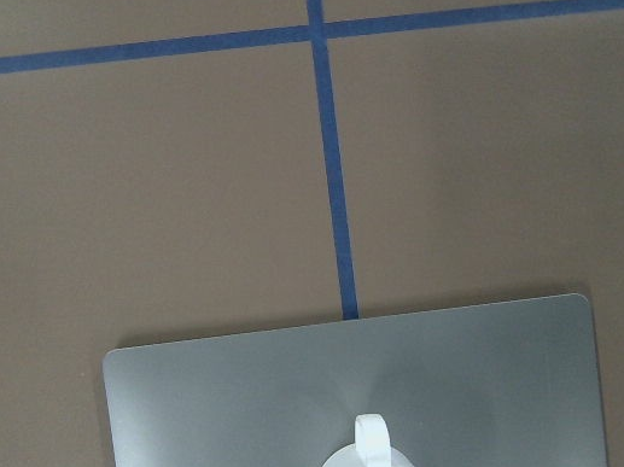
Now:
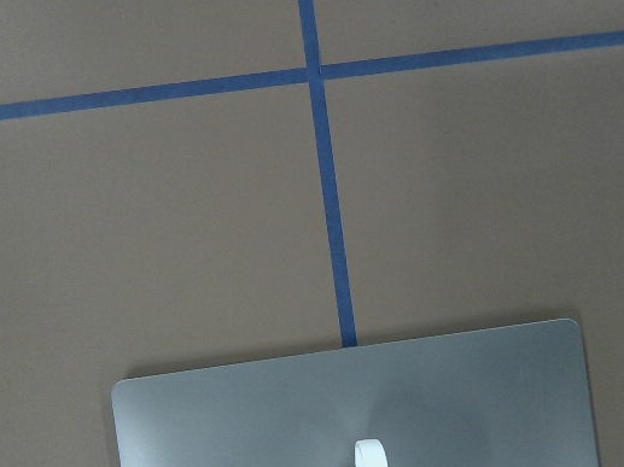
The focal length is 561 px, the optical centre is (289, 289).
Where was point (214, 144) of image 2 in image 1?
[211, 104]
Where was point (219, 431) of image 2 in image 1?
[214, 404]
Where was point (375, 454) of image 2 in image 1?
[377, 429]
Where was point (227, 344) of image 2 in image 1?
[223, 315]
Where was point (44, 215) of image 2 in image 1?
[32, 177]
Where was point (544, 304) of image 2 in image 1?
[553, 277]
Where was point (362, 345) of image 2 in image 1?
[364, 318]
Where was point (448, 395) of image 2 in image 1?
[451, 370]
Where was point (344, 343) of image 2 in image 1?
[345, 315]
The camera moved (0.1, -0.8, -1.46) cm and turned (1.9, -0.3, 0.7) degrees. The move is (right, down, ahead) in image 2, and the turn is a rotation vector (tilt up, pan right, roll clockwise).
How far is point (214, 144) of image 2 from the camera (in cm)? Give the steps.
Match in image 1: (211, 104)
Lens distortion: small
With the camera's turn undone = (211, 104) rotated by (-1.9, 0.3, -0.7) degrees = (213, 125)
Shift in y = 125 - 144 = -19 px
Pixels from centre = 125 - 289 = -164 px
Depth = (focal length * move down - pixels from centre * move ahead) / shift = (561 * (-0.8) - (-164) * (-1.46)) / (-19) = (-448.8 - 239.44) / (-19) = -688.24 / (-19) = 36.2 cm
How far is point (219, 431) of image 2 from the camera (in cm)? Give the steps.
Match in image 1: (214, 404)
Lens distortion: small
With the camera's turn undone = (214, 404) rotated by (-1.9, 0.3, -0.7) degrees = (218, 424)
Shift in y = 424 - 431 = -7 px, too small to triangulate
Estimated depth ~ 35.8 cm
